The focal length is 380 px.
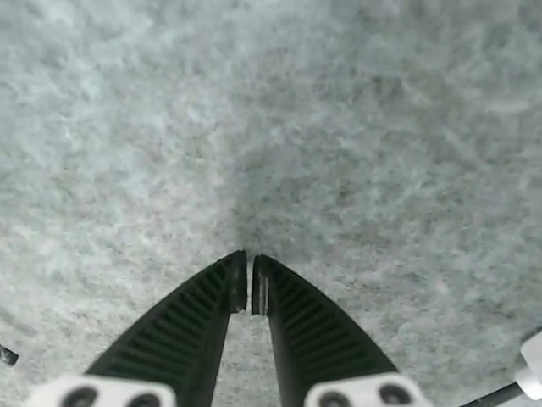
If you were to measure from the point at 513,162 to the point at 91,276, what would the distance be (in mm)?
134

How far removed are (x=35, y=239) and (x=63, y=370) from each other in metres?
0.069

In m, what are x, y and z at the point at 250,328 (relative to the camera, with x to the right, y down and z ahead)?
(-0.011, 0.046, 0.140)

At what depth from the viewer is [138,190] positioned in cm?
11.2

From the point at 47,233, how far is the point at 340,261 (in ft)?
0.307

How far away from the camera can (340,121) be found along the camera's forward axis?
0.320ft

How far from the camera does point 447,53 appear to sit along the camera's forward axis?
88 mm

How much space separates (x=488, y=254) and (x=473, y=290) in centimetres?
1.5

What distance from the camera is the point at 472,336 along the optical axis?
0.136 m

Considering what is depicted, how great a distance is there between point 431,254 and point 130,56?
0.101m

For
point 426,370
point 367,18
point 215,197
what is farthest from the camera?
point 426,370

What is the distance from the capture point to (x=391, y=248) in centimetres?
11.8

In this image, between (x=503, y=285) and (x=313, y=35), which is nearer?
(x=313, y=35)

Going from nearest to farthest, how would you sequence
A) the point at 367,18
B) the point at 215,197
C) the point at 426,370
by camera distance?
the point at 367,18 < the point at 215,197 < the point at 426,370

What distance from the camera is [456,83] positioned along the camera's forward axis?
0.299 feet

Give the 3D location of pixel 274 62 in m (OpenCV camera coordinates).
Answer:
(-0.001, -0.034, 0.091)

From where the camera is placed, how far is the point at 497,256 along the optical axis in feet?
0.385

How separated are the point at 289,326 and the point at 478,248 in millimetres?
64

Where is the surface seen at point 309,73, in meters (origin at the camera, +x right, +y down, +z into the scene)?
(0.007, -0.031, 0.092)

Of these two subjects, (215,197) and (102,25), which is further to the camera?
(215,197)

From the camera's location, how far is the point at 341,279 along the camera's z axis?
0.126m

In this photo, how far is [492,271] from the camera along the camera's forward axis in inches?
4.74
